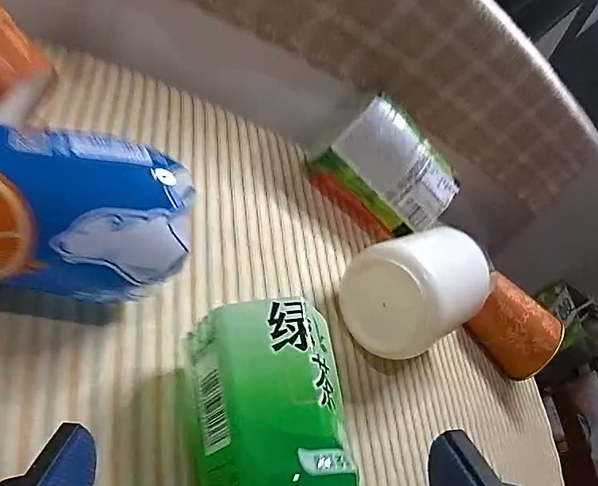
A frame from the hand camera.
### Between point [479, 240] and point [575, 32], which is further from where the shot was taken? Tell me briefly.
point [479, 240]

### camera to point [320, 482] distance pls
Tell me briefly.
Maybe 14.4 cm.

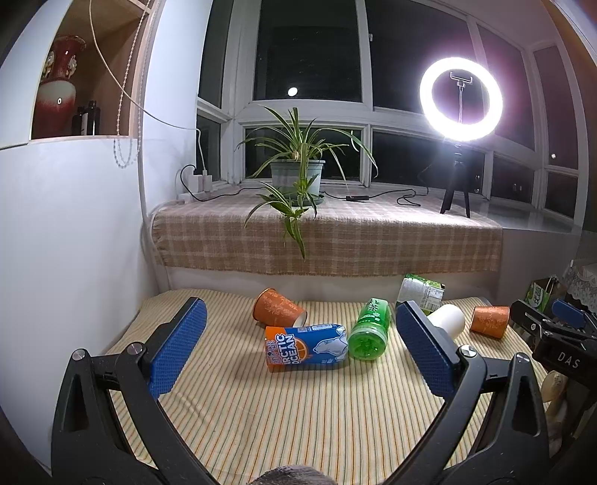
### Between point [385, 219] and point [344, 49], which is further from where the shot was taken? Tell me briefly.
point [344, 49]

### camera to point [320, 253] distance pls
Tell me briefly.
Maybe 48.6 cm.

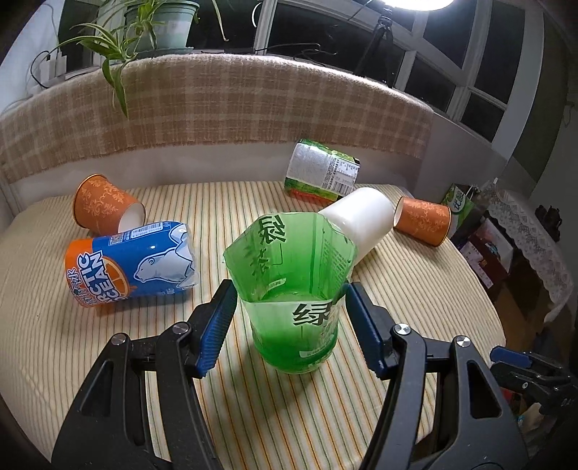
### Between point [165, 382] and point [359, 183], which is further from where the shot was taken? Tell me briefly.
point [359, 183]

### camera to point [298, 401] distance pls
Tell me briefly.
Maybe 14.2 cm.

